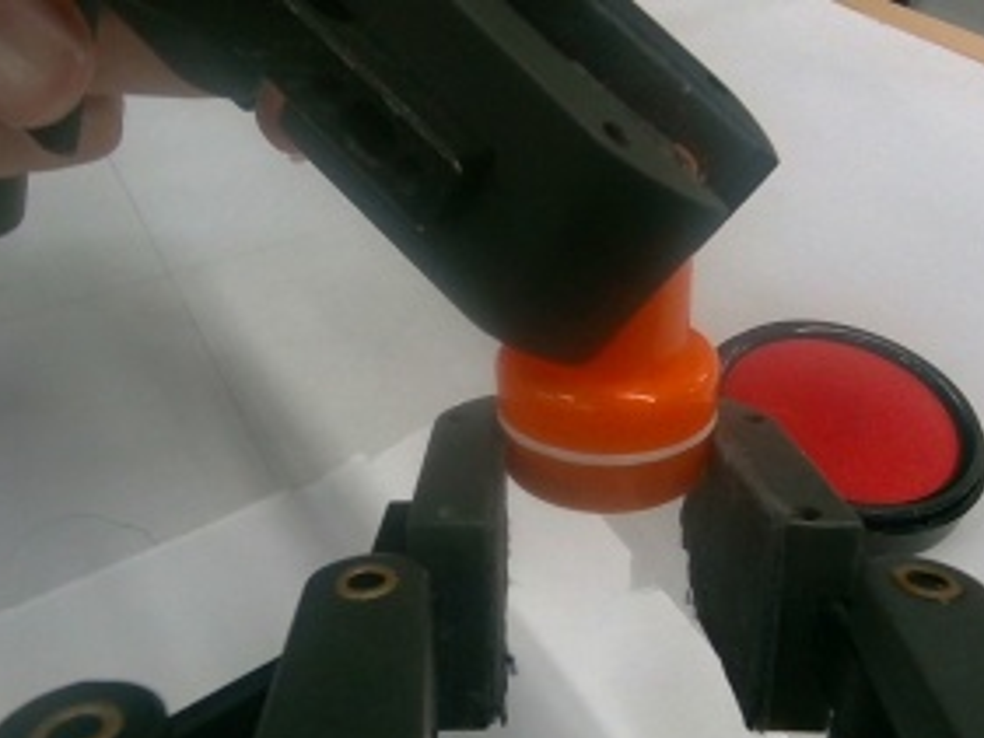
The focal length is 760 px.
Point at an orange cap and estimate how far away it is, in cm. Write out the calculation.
Pixel: (607, 417)
Edge pixels: (510, 436), (717, 370)
Size in the image = sqrt((717 - 510)^2 + (436 - 370)^2) = 217 px
Physical size: about 2.4 cm
Distance = focal length * physical size / size in the image = 760 * 2.4 / 217 = 8.4 cm
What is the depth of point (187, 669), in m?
0.143
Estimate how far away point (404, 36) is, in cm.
7.1
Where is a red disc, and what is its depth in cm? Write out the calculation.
Pixel: (849, 400)
Edge pixels: (775, 344), (938, 487)
Size in the image = sqrt((938 - 775)^2 + (487 - 344)^2) = 217 px
Physical size: about 5.3 cm
Distance = focal length * physical size / size in the image = 760 * 5.3 / 217 = 18.6 cm
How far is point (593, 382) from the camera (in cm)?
7.9
